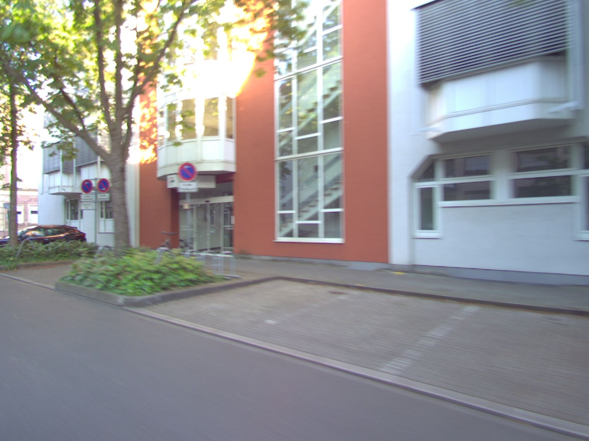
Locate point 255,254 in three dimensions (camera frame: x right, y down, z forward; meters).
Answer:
(-1.45, 1.24, 14.14)

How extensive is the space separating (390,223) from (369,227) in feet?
2.12

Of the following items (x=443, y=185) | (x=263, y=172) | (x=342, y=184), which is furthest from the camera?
(x=263, y=172)

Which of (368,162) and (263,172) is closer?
(368,162)

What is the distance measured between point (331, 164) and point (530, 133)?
6.67 meters

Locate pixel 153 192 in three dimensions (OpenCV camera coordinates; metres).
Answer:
(-6.88, -1.31, 18.15)

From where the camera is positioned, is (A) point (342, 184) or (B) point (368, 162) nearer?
(B) point (368, 162)

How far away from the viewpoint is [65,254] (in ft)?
47.1

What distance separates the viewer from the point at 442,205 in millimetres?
11997

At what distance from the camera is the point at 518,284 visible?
8.86 metres

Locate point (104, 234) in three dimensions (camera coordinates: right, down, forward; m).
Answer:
(-10.63, 0.77, 20.58)

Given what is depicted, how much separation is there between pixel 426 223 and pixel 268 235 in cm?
540

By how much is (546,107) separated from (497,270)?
12.1 ft

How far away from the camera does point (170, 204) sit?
17.3 meters

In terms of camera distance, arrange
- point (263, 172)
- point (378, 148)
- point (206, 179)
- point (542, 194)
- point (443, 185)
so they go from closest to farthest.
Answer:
point (542, 194), point (443, 185), point (378, 148), point (263, 172), point (206, 179)

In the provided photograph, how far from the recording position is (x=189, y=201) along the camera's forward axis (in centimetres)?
1724

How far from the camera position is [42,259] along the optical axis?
13541 millimetres

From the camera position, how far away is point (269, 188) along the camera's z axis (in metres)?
13.7

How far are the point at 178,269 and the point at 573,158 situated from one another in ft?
28.8

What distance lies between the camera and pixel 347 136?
1395 centimetres

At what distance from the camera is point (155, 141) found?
18.1m

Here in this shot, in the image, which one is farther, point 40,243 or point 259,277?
point 40,243

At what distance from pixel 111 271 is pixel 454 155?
8.74 metres
